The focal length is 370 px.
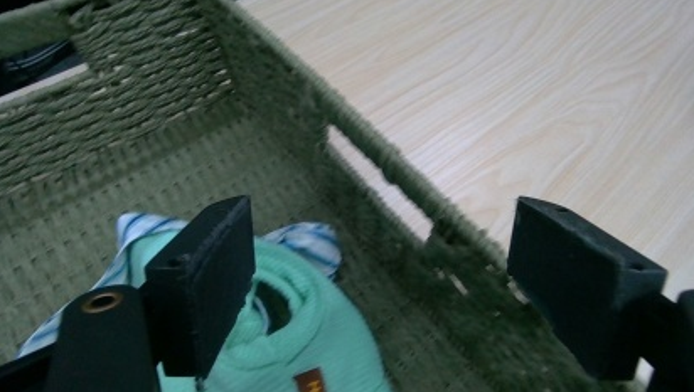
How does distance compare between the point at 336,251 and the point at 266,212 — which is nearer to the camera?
the point at 336,251

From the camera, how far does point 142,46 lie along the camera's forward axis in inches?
9.98

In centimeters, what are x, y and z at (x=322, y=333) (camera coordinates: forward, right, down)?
(18.7, -1.2, 7.1)

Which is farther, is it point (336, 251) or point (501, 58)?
point (501, 58)

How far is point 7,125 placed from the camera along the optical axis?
24.0 centimetres

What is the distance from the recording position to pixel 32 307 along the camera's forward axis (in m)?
0.230

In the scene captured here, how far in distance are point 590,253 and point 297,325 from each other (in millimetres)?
145

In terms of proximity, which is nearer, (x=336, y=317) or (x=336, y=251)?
(x=336, y=317)

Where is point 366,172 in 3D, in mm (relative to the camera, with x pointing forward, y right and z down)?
(292, 16, -19)

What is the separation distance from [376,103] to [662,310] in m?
0.288

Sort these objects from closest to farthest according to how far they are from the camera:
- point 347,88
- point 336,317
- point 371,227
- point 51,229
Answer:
point 336,317 → point 371,227 → point 51,229 → point 347,88

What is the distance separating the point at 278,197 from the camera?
0.892ft

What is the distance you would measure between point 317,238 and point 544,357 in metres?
0.137

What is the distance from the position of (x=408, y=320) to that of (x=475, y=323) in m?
0.059

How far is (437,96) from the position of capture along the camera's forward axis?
33.6 cm

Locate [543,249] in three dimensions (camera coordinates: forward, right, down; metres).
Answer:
(0.085, 0.046, 0.013)

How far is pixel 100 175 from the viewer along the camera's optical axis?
28.0cm

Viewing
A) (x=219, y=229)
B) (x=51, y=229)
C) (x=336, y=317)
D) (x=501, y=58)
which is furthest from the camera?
(x=501, y=58)

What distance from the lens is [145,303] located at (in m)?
0.065

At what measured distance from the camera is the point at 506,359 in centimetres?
17.7

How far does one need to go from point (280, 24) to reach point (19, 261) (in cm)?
30.8

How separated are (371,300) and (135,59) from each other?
0.233 metres

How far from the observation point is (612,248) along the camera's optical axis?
2.72 inches
